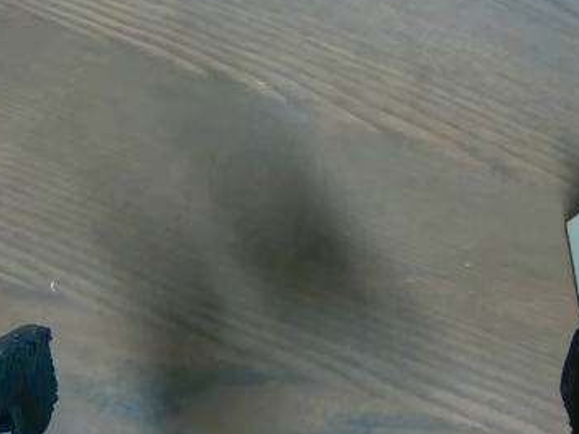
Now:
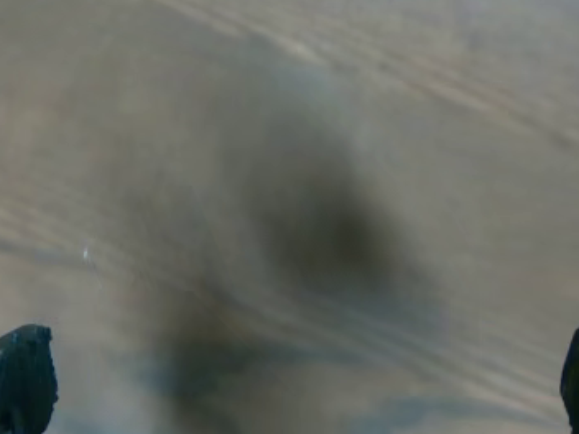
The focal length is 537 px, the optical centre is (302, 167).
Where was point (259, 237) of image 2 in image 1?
[218, 266]
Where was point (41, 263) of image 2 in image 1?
[9, 296]
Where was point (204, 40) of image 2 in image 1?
[167, 77]
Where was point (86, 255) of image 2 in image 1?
[53, 286]
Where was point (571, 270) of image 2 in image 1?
[510, 290]
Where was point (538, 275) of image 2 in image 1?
[480, 295]
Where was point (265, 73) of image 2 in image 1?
[225, 108]
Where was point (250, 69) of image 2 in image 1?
[211, 105]
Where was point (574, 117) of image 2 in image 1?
[515, 146]
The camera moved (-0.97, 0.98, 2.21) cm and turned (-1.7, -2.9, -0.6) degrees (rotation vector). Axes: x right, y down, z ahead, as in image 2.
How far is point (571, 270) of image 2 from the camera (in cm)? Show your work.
In image 1: (510, 290)
Lens distortion: small
Without the rotation = (510, 290) rotated by (1.7, 2.9, 0.6) degrees = (539, 278)
Parallax in x = 539 − 571 = -32 px
Pixels from centre = 539 − 302 = 237 px
Depth = (focal length × move right − pixels from centre × move ahead) ÷ parallax = (537 × (-0.97) − 237 × 2.21) ÷ (-32) = (-520.89 − 523.77) ÷ (-32) = -1044.66 ÷ (-32) = 32.6 cm
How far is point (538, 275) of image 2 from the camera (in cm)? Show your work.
In image 1: (480, 295)
Lens distortion: small
Without the rotation = (480, 295) rotated by (1.7, 2.9, 0.6) degrees = (508, 282)
Parallax in x = 508 − 538 = -30 px
Pixels from centre = 508 − 302 = 206 px
Depth = (focal length × move right − pixels from centre × move ahead) ÷ parallax = (537 × (-0.97) − 206 × 2.21) ÷ (-30) = (-520.89 − 455.26) ÷ (-30) = -976.15 ÷ (-30) = 32.5 cm
